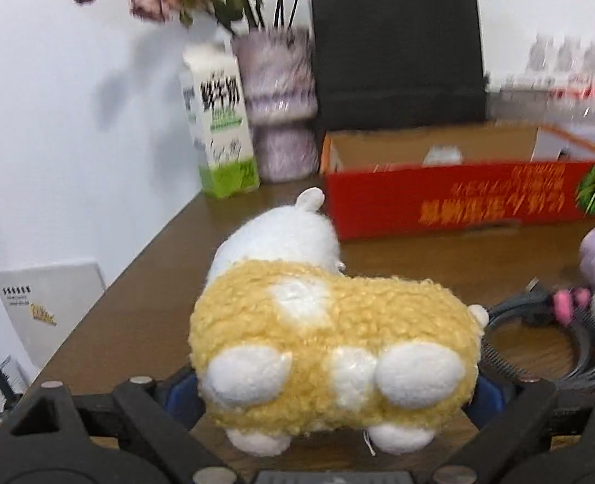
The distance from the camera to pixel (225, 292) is 12.0 centimetres.
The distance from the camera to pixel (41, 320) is 98.6 centimetres.
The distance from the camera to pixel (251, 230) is 16.9 centimetres.
